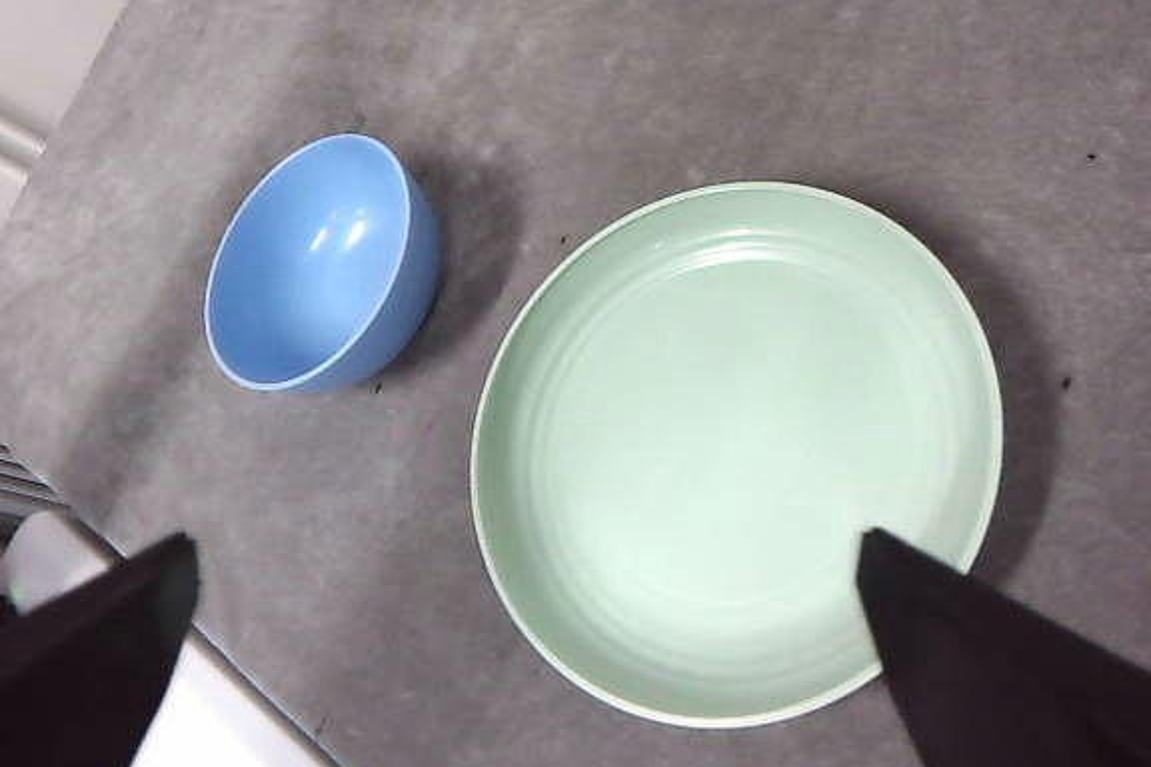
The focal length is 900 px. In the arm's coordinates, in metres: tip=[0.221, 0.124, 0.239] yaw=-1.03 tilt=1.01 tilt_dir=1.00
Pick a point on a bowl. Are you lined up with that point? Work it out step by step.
Bowl: pixel (316, 262)
Spot straight below the gripper: (921, 714)
Gap right in the picture ≈ -0.266 m
Gap up in the picture ≈ 0.243 m
Picture right, in the arm's axes = (cos(yaw), sin(yaw)) = (cos(-1.03), sin(-1.03)) = (0.515, -0.857)
Picture up, in the arm's axes = (-sin(yaw), cos(yaw)) = (0.857, 0.515)
Move = gap right × picture right + gap up × picture up = -0.266 × (0.515, -0.857) + 0.243 × (0.857, 0.515) = (0.071, 0.353) m
New position = tip + move = (0.221, 0.124) + (0.071, 0.353) = (0.292, 0.477) m
Distance to move = √(0.071² + 0.353²) = 0.360 m
Lined up (within 0.02 m)? 0.360 ≥ 0.02, so no
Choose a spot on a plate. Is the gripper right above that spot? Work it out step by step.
Plate: pixel (736, 450)
Spot straight below the gripper: (921, 714)
Gap right in the picture ≈ -0.045 m
Gap up in the picture ≈ 0.094 m
Picture right, in the arm's axes = (cos(yaw), sin(yaw)) = (cos(-1.03), sin(-1.03)) = (0.515, -0.857)
Picture up, in the arm's axes = (-sin(yaw), cos(yaw)) = (0.857, 0.515)
Move = gap right × picture right + gap up × picture up = -0.045 × (0.515, -0.857) + 0.094 × (0.857, 0.515) = (0.057, 0.087) m
New position = tip + move = (0.221, 0.124) + (0.057, 0.087) = (0.278, 0.211) m
Distance to move = √(0.057² + 0.087²) = 0.104 m
Lined up (within 0.02 m)? 0.104 ≥ 0.02, so no
